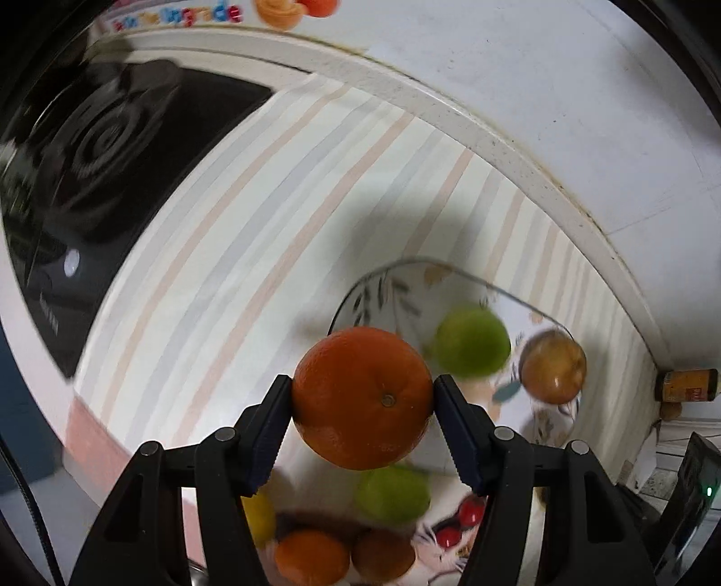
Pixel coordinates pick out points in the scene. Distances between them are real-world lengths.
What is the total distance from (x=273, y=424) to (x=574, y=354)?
0.235 m

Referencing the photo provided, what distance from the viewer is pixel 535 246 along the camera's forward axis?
0.267 metres

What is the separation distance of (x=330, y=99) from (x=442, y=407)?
0.318 meters

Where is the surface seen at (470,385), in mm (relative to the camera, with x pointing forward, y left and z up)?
(223, -94, -70)

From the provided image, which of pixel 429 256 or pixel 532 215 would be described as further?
pixel 532 215

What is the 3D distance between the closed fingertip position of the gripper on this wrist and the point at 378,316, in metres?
0.088

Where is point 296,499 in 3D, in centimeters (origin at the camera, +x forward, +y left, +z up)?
(19.1, 5.6, -16.5)

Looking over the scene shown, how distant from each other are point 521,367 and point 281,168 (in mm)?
297

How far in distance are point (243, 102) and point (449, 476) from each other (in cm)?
44.7

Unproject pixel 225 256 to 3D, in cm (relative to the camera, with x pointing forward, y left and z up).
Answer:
(21.0, 11.5, 4.1)

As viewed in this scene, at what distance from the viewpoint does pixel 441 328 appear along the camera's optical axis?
0.191 metres

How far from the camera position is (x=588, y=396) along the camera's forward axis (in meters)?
0.259

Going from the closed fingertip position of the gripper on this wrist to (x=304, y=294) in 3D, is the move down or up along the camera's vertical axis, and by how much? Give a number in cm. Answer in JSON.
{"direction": "up", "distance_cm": 4.4}

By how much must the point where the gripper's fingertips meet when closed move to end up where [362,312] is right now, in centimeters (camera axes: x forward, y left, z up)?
(7.4, 0.0, 3.0)

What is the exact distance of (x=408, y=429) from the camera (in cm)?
9.6

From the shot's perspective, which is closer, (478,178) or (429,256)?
(429,256)

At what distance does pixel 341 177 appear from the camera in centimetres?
23.7

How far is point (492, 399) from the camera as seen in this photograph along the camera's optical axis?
225mm

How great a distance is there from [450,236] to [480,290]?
0.062 metres

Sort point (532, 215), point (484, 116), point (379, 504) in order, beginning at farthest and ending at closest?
point (532, 215) > point (484, 116) > point (379, 504)

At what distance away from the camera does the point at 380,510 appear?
0.521 feet

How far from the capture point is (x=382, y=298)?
8.36 inches

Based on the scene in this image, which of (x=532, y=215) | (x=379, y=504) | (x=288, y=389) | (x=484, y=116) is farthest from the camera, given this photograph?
(x=532, y=215)

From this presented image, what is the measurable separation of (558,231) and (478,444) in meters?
0.331

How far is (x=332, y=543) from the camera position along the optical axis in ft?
0.529

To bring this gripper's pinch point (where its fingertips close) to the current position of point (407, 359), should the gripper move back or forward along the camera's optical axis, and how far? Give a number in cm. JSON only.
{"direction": "back", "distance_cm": 2.4}

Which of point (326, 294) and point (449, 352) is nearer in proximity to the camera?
point (449, 352)
